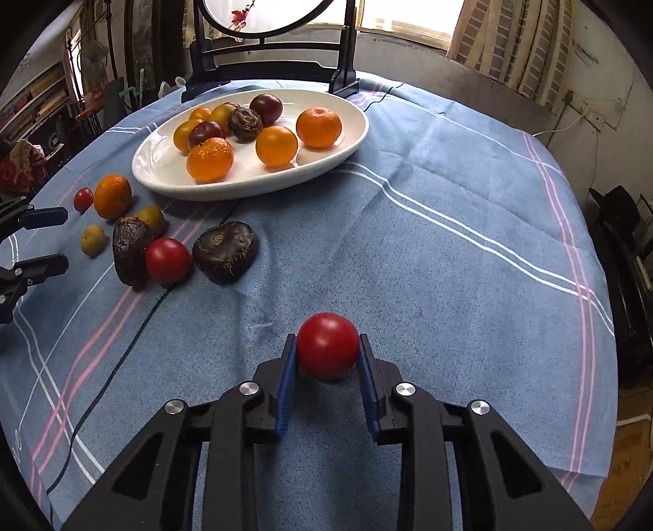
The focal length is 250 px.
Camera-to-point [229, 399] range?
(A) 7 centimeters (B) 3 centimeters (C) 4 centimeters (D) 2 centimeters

(A)

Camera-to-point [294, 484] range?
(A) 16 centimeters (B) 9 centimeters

(B)

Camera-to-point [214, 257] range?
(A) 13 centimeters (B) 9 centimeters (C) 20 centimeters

(A)

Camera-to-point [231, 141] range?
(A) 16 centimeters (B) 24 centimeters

(B)

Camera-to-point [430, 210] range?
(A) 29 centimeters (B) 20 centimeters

(B)

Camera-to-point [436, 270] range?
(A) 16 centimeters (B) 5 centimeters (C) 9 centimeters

(A)

